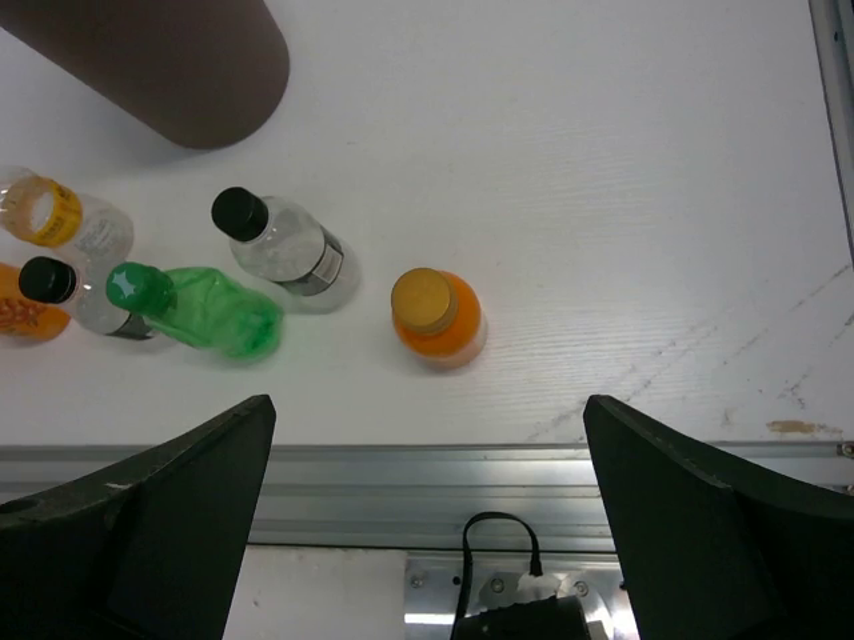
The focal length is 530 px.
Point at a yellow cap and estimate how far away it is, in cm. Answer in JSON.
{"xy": [422, 294], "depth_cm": 31.6}
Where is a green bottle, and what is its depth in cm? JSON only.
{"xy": [194, 306], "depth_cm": 34.4}
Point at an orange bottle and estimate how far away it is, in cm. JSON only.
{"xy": [437, 316], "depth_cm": 31.2}
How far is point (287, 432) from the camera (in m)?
0.44
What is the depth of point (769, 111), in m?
0.42
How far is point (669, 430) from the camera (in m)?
0.11
